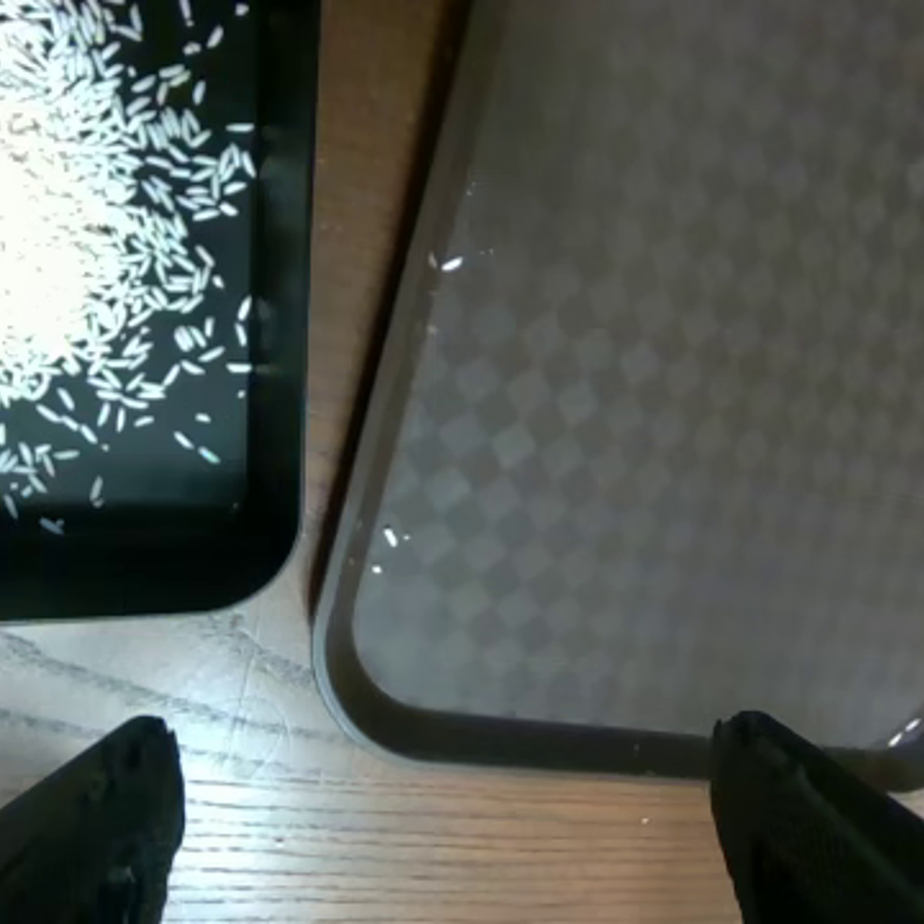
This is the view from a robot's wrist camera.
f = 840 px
Question: Work out how far left or right the black tray seen at (666, 573) is from the claw. [cm] Tell me briefly.
Answer: About 8.1cm to the right, I think.

Question: Distance the end effector must still advance to draw level with the black tray seen at (666, 573)? [cm] Tell me briefly.
Answer: Around 17.9cm to go.

